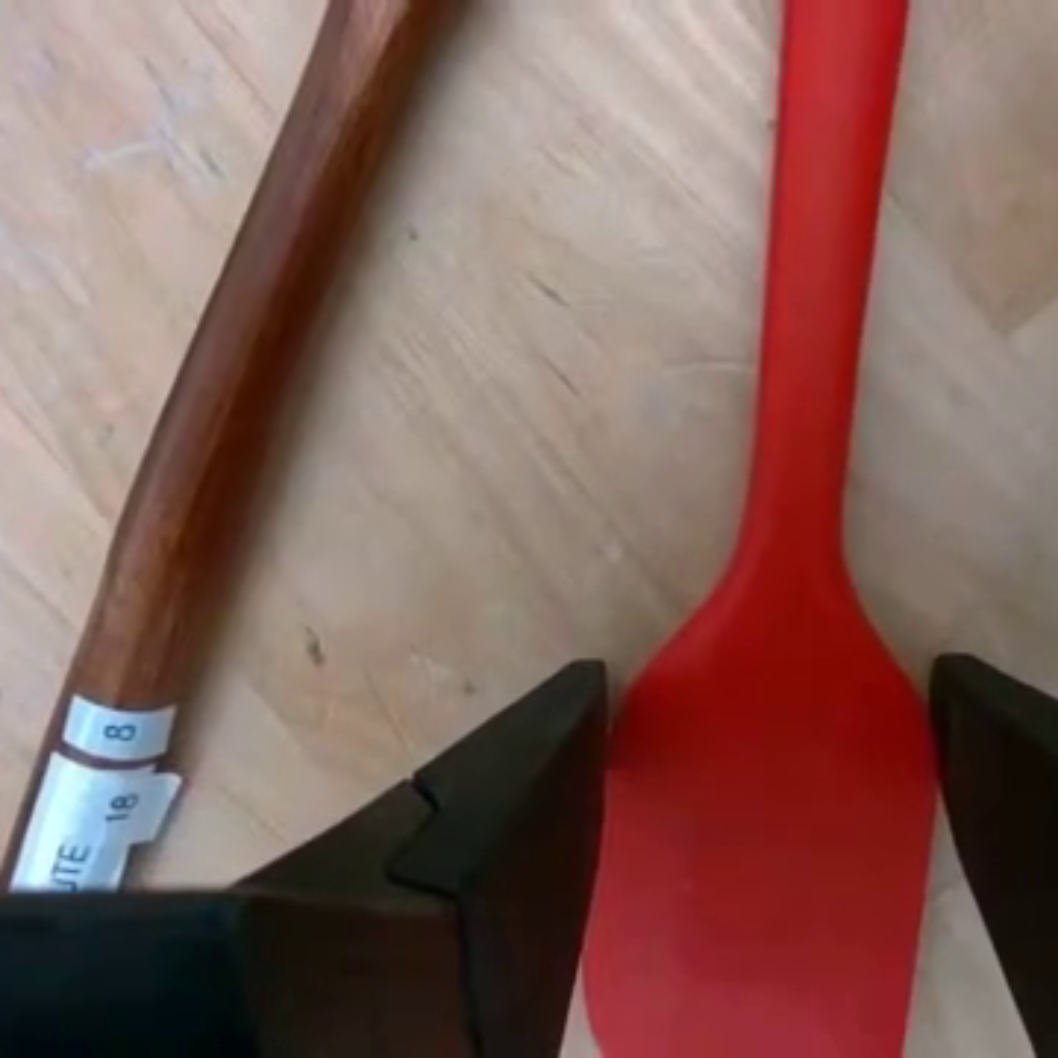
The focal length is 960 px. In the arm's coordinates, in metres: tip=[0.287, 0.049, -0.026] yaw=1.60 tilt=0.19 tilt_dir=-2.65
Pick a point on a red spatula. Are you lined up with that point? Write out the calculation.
Red spatula: at (765, 733)
Spot straight below the gripper: (766, 700)
Gap right in the picture ≈ 0.000 m
Gap up in the picture ≈ 0.000 m
Picture right, in the arm's axes = (cos(yaw), sin(yaw)) = (cos(1.60), sin(1.60)) = (-0.029, 1.000)
Picture up, in the arm's axes = (-sin(yaw), cos(yaw)) = (-1.000, -0.029)
Move = gap right × picture right + gap up × picture up = 0.000 × (-0.029, 1.000) + 0.000 × (-1.000, -0.029) = (0.000, 0.000) m
Goal = tip + move = (0.287, 0.049) + (0.000, 0.000) = (0.287, 0.049) m
Length of the move = √(0.000² + 0.000²) = 0.000 m
Lined up (within 0.02 m)? 0.000 < 0.02, so yes
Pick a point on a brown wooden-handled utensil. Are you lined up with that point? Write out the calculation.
Brown wooden-handled utensil: at (213, 442)
Spot straight below the gripper: (766, 700)
Gap right in the picture ≈ -0.055 m
Gap up in the picture ≈ 0.031 m
Picture right, in the arm's axes = (cos(yaw), sin(yaw)) = (cos(1.60), sin(1.60)) = (-0.029, 1.000)
Picture up, in the arm's axes = (-sin(yaw), cos(yaw)) = (-1.000, -0.029)
Move = gap right × picture right + gap up × picture up = -0.055 × (-0.029, 1.000) + 0.031 × (-1.000, -0.029) = (-0.029, -0.056) m
Goal = tip + move = (0.287, 0.049) + (-0.029, -0.056) = (0.258, -0.007) m
Length of the move = √((-0.029)² + (-0.056)²) = 0.063 m
Lined up (within 0.02 m)? 0.063 ≥ 0.02, so no
